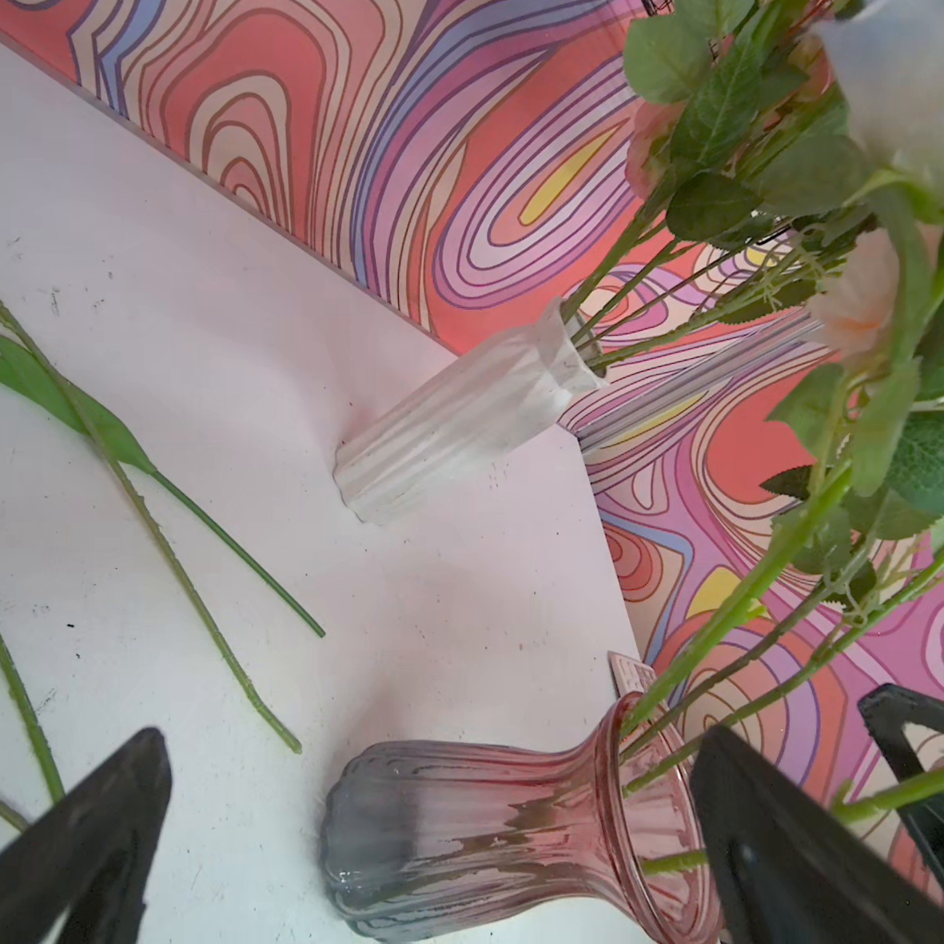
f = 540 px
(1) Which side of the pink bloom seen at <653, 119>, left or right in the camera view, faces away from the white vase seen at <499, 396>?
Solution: Right.
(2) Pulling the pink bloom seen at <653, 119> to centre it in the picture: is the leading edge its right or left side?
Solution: Left.
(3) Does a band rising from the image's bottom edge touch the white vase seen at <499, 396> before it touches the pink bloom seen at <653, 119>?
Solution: Yes.
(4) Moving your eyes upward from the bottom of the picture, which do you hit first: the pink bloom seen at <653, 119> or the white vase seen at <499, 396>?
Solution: The white vase.
